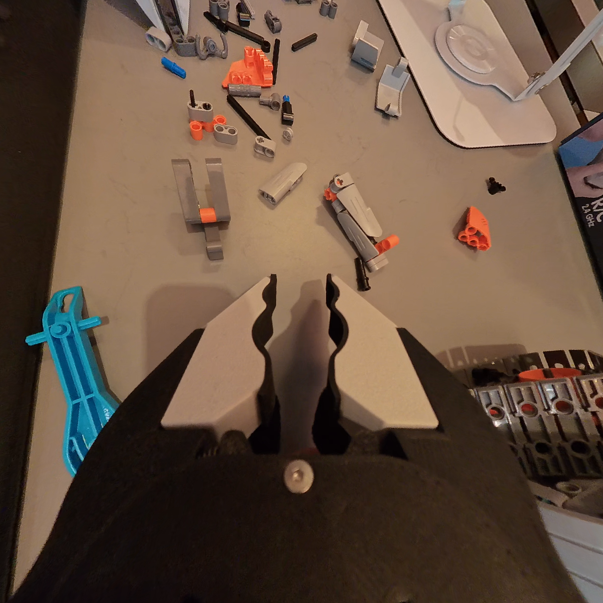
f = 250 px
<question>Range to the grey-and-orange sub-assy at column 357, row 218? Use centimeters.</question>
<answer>16.8</answer>
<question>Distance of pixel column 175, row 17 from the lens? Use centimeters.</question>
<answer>18.5</answer>
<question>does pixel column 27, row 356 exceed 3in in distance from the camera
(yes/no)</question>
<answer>Yes.</answer>
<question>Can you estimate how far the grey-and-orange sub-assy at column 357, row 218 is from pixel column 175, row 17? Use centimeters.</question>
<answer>20.2</answer>
